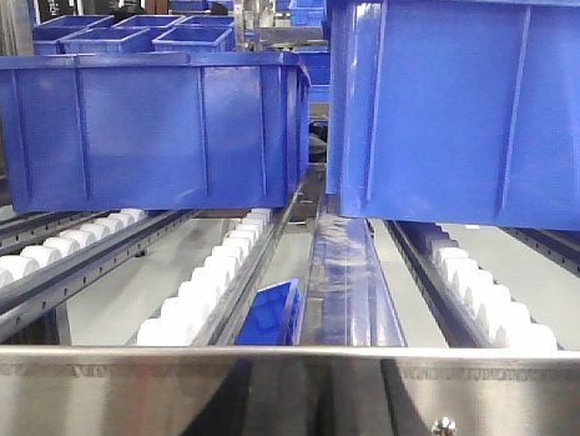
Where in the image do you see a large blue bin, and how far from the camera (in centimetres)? column 520, row 108, 44.6 cm
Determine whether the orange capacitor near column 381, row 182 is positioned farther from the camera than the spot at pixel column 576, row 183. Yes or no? The camera can't see the orange capacitor from here.
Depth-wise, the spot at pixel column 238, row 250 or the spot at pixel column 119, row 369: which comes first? It looks like the spot at pixel column 119, row 369 is nearer.
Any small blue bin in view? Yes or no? Yes.
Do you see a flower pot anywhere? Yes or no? No.
